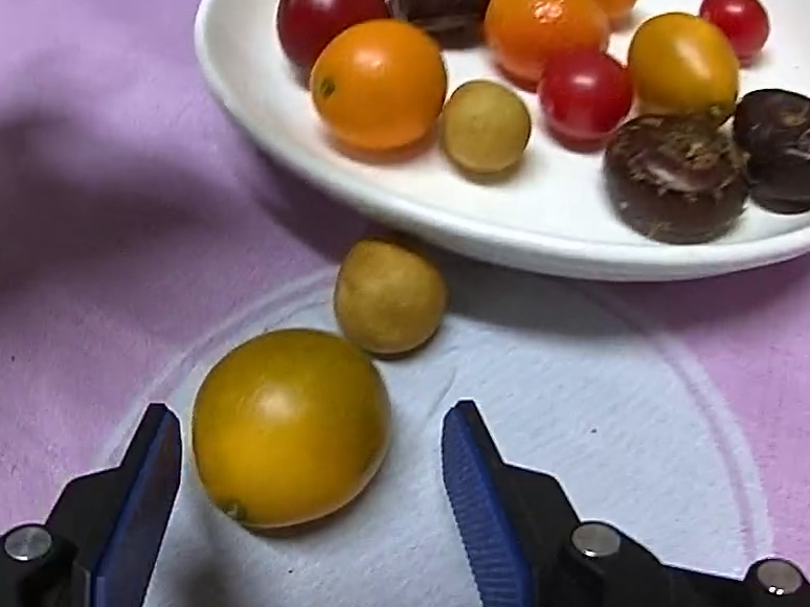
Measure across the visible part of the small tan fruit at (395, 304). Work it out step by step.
Actual size: about 2.6 cm
Endpoints: (337, 275), (440, 326)
Apparent size = sqrt((440 - 337)^2 + (326 - 275)^2) = 115 px
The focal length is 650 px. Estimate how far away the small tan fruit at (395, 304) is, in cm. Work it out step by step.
Depth = focal length * actual size / apparent size = 650 * 2.6 / 115 = 14.7 cm
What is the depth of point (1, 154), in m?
0.22
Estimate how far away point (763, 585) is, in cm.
6.1
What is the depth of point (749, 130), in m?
0.15
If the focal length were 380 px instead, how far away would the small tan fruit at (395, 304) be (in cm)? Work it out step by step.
Depth = focal length * actual size / apparent size = 380 * 2.6 / 115 = 8.6 cm
